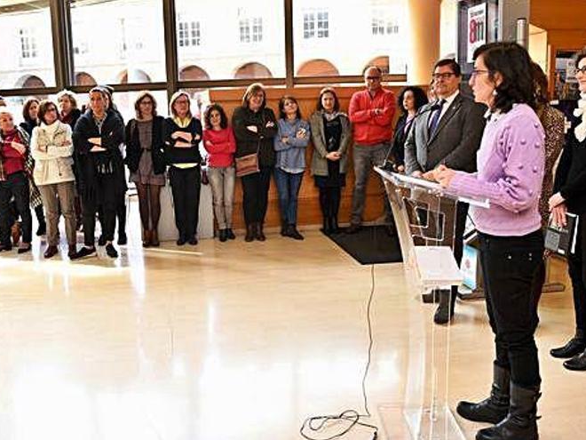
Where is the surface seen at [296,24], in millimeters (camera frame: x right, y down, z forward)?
(48, -2346, 8313)

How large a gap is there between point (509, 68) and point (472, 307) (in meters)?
2.50

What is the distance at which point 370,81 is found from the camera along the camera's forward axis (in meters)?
6.82

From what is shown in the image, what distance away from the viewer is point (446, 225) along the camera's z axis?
116 inches

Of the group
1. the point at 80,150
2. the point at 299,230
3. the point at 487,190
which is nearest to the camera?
the point at 487,190

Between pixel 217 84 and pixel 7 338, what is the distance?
4787mm

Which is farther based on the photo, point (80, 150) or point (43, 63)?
point (43, 63)

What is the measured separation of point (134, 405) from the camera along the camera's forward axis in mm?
3288

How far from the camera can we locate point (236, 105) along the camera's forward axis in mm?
6964

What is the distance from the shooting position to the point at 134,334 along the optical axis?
4249mm

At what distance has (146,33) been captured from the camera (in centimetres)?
840

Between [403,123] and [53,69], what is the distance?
4703 millimetres

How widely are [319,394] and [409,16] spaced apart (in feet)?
20.3

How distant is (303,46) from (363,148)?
79.6 inches

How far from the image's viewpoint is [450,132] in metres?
4.20

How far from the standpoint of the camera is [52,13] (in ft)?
27.9

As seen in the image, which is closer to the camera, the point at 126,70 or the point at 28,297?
the point at 28,297

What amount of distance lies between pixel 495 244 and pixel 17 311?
11.5 feet

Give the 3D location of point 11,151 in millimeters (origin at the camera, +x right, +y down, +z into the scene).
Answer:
(-2576, -625, 6321)

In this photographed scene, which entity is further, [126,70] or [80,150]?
[126,70]

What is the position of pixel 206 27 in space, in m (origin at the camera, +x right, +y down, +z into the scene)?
(-1.06, -2.35, 8.44)

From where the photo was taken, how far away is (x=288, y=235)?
704cm

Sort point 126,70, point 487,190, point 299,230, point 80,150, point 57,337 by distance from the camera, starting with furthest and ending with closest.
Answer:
point 126,70 → point 299,230 → point 80,150 → point 57,337 → point 487,190
